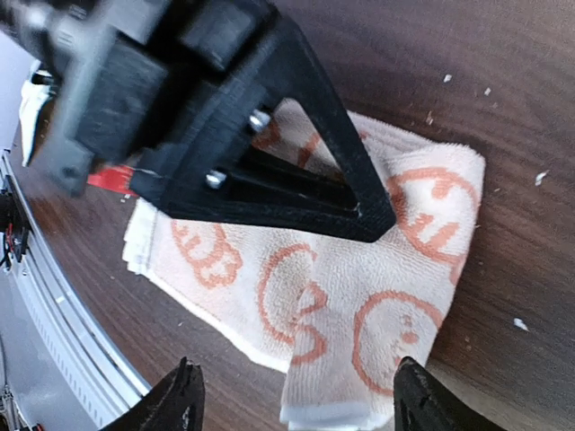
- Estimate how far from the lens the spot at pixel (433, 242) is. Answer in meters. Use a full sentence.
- The estimated depth of the spot at pixel (433, 242) from the camera is 0.109 m.
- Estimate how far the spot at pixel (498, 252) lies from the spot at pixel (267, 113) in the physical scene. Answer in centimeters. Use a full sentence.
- The direct distance between the spot at pixel (267, 113) and the spot at pixel (498, 252) works out to 11.7 cm.
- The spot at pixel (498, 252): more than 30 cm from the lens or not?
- No
